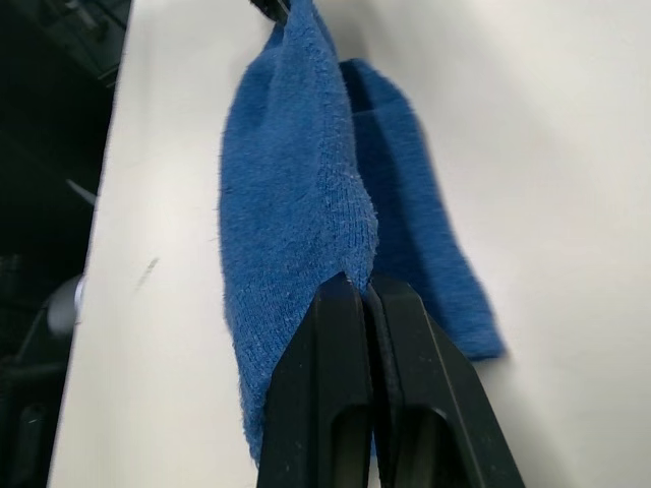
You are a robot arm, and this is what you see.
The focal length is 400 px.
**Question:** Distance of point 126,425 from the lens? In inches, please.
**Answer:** 6.4 inches

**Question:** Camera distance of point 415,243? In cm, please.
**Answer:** 14.4 centimetres

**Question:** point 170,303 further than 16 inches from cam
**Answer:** no

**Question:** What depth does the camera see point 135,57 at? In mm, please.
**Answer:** 285 millimetres

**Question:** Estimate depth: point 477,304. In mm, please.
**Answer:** 129 millimetres

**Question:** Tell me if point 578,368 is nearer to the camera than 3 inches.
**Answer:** no

